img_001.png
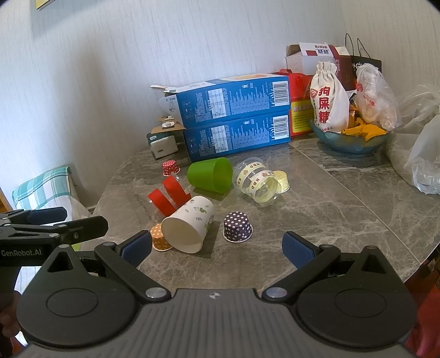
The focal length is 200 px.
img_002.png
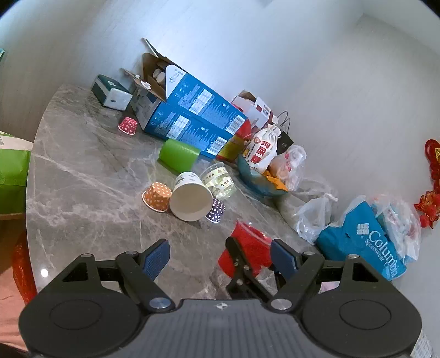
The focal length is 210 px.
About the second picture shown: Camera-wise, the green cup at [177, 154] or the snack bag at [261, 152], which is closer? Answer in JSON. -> {"estimate": "green cup"}
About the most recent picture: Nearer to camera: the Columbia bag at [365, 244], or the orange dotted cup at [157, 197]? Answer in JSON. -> {"estimate": "orange dotted cup"}
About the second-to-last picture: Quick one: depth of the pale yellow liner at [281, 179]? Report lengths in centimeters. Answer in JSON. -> {"estimate_cm": 38.7}
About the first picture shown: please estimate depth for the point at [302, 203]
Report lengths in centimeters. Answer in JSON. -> {"estimate_cm": 35.5}
